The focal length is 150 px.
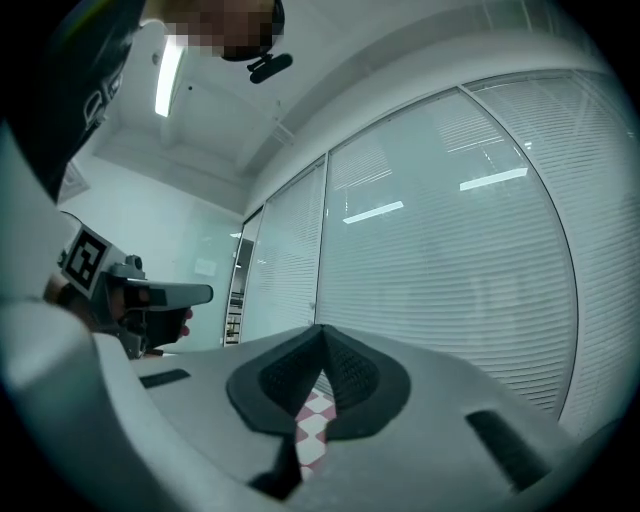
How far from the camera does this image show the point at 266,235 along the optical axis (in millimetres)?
1519

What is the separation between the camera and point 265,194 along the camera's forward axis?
1937 mm

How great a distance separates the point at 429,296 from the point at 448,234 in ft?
0.749

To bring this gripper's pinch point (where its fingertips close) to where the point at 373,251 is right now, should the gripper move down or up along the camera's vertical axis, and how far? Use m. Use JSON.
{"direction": "up", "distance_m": 0.056}

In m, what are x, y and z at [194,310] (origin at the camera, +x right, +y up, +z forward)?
(-1.786, -0.823, 1.672)

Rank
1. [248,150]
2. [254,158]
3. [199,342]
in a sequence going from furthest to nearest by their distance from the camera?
1. [254,158]
2. [248,150]
3. [199,342]

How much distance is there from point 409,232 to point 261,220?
1.648 metres

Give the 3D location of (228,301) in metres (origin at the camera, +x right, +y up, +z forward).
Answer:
(-1.431, -0.762, 2.049)

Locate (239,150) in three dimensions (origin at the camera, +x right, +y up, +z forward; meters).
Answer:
(-1.520, 1.896, 2.283)

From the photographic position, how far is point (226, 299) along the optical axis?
2.053m

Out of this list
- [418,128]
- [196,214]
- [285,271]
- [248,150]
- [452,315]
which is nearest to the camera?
[452,315]

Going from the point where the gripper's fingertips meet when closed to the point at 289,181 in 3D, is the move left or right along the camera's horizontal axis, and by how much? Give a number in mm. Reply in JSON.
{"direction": "left", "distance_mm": 322}

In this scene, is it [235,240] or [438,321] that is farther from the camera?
[235,240]

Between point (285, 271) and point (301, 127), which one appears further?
point (301, 127)

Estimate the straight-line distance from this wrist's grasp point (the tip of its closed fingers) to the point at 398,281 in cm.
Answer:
52.2

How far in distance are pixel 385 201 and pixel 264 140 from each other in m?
2.283

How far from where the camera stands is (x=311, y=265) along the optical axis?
903 mm

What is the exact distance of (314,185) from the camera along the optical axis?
115.3cm

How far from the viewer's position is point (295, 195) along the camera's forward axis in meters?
1.329

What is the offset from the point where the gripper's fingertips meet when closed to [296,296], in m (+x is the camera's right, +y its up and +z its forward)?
(-0.148, -0.225, 0.809)

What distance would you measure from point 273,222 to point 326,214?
77.0 cm

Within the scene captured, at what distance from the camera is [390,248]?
1.928 feet

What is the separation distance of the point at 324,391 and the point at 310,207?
114.7 cm

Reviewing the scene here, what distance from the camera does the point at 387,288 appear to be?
553mm

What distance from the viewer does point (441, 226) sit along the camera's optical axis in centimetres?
45.9

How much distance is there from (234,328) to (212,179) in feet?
8.927

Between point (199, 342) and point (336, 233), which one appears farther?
point (199, 342)
